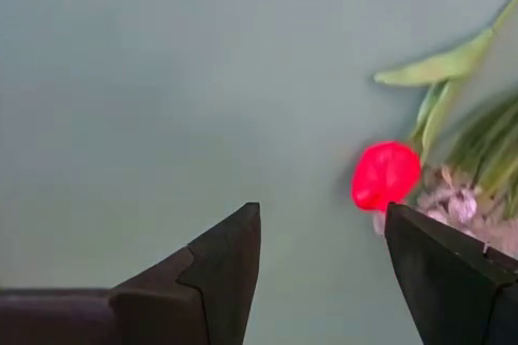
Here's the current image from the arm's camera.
<question>can u tell if the red flower is left or right of gripper</question>
<answer>Right</answer>
<question>What depth does the camera see the red flower at?</question>
<answer>18.8 centimeters</answer>
